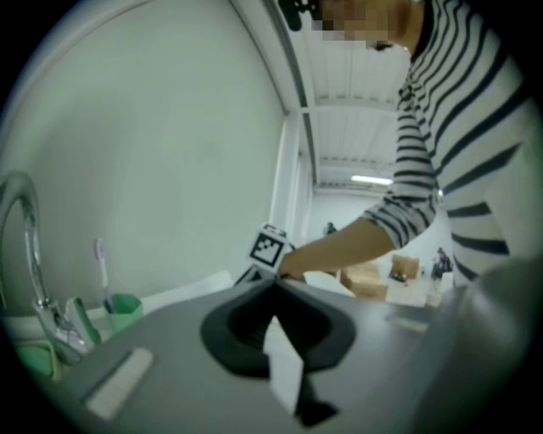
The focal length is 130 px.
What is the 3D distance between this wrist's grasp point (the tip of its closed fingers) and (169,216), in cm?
45.2

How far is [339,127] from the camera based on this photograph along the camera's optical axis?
1747 millimetres

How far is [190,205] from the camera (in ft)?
1.489

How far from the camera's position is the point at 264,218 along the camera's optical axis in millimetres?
1145

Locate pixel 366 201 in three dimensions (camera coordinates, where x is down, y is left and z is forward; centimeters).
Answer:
(-49.1, -297.9, 352.5)

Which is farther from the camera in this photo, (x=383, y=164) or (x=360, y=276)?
(x=383, y=164)

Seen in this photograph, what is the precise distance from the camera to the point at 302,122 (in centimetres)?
159.3

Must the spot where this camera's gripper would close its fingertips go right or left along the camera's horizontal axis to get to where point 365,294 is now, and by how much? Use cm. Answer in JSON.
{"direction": "right", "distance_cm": 123.7}

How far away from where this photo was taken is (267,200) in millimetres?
1178

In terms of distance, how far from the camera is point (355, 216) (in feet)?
11.713

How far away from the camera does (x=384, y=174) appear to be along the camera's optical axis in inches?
94.41

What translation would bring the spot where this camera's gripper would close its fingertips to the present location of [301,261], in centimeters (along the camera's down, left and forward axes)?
(2.9, -4.6, 11.5)

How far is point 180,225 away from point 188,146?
1.003ft

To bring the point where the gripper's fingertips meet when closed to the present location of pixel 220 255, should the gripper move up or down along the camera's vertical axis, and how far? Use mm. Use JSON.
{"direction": "down", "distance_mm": 153}

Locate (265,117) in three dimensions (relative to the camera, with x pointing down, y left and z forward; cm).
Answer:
(-85.8, 6.2, 93.9)

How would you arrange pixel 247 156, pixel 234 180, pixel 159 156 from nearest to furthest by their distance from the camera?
pixel 159 156
pixel 234 180
pixel 247 156

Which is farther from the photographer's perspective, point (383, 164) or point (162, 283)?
point (383, 164)

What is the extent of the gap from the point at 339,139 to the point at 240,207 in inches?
93.93

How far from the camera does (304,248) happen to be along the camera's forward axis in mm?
230

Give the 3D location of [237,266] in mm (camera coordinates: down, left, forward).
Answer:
(332, 228, 802)

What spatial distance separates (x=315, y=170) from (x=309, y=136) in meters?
1.221

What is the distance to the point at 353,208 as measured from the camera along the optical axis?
11.851 ft

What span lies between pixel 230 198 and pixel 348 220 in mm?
3904

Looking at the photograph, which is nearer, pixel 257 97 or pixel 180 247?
pixel 180 247

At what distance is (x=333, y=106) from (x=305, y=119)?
521 millimetres

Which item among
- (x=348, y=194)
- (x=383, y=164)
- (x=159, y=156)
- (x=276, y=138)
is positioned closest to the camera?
(x=159, y=156)

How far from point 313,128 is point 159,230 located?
7.268 ft
